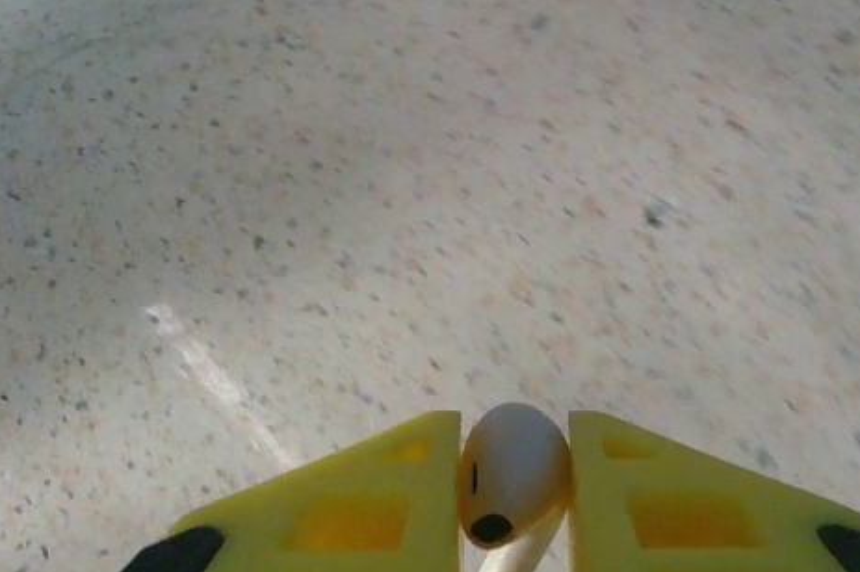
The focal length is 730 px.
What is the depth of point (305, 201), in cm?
21.5
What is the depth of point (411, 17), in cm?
21.5
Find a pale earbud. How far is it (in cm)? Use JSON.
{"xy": [515, 459], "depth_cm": 8.1}
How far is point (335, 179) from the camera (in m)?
0.21
